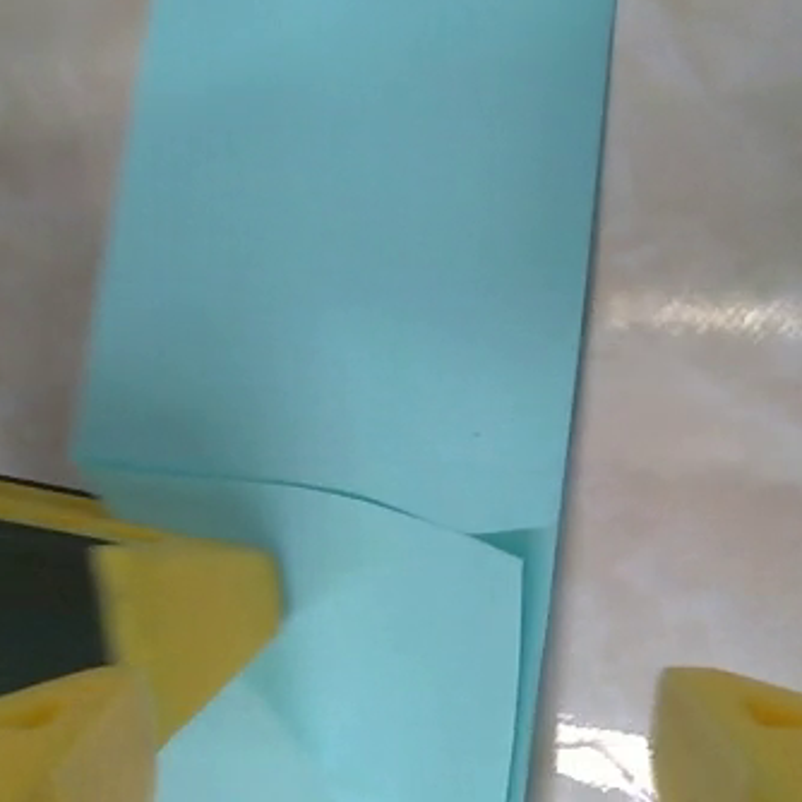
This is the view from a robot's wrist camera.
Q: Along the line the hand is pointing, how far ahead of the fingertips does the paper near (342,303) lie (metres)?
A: The paper near (342,303): 0.091 metres.
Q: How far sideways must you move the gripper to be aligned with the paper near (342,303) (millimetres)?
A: Close to 11 millimetres left.
